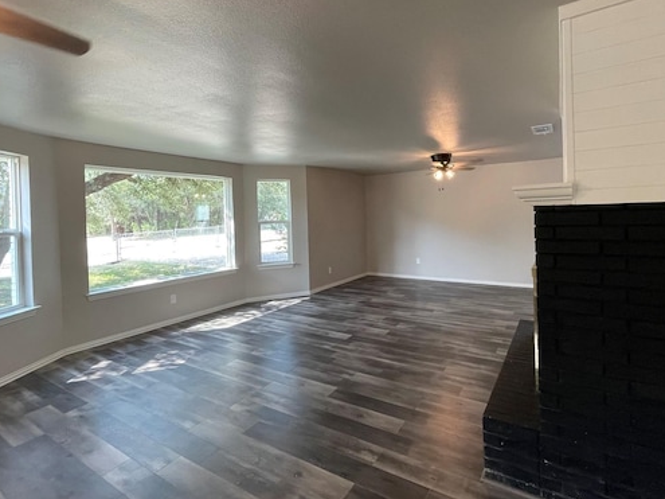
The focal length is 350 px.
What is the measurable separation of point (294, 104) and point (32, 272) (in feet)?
10.3

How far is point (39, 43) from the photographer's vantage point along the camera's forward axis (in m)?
1.20

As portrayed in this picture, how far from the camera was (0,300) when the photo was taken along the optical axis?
3.40m

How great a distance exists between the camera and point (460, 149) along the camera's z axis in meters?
4.84

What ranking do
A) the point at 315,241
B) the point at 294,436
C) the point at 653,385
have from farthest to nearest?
the point at 315,241 > the point at 294,436 > the point at 653,385

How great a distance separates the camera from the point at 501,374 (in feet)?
8.02

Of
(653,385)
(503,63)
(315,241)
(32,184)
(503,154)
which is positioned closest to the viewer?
(653,385)

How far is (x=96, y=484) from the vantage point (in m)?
2.07

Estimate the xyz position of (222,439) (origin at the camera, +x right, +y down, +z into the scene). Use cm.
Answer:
(-72, 123, 242)

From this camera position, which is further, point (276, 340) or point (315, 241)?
point (315, 241)

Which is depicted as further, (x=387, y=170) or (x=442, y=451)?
(x=387, y=170)

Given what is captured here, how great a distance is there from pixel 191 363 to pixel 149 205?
237 centimetres

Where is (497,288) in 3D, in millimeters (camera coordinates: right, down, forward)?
(3015, 681, 6390)

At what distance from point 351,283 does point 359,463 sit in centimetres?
523

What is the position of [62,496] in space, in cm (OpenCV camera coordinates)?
(-142, 129, 200)

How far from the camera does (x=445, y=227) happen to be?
7074 millimetres

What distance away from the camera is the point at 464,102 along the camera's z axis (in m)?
2.78

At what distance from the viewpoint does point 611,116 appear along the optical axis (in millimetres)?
1483

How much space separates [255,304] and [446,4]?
5.20 metres

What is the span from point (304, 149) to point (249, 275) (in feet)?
8.28

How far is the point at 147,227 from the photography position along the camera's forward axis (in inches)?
188

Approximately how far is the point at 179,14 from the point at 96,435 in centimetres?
267

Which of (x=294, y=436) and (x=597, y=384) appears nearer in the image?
(x=597, y=384)
